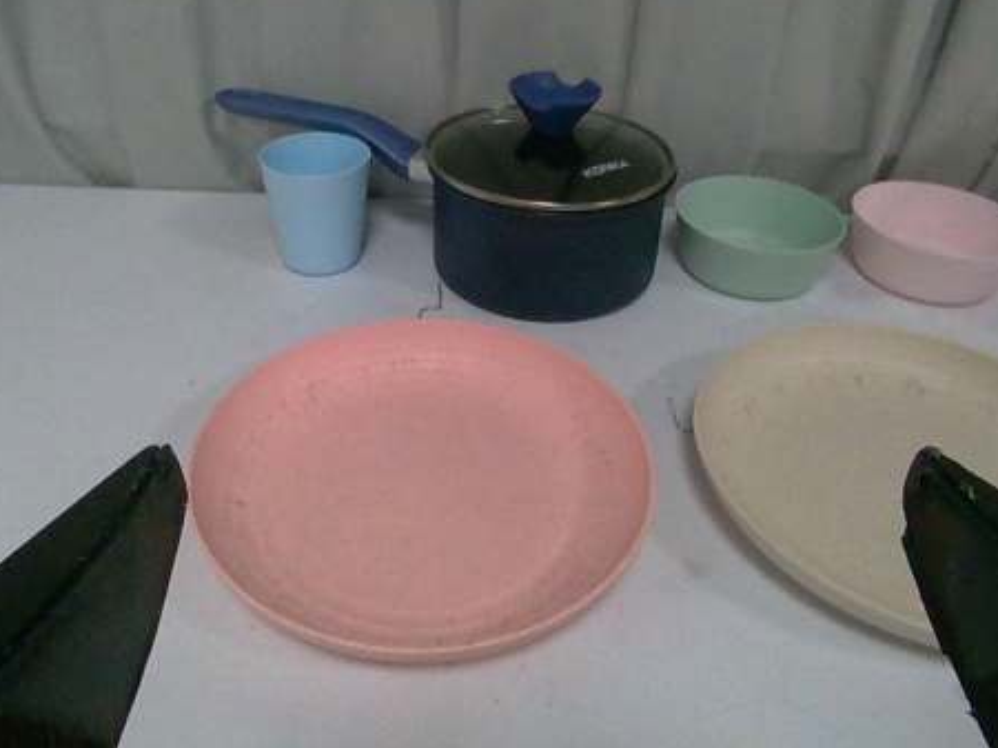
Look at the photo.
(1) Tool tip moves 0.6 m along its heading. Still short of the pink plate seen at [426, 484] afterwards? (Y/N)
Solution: N
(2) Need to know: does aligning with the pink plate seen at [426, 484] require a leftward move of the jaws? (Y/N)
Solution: Y
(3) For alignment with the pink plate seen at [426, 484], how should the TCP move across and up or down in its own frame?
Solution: left: 0.018 m; down: 0.254 m
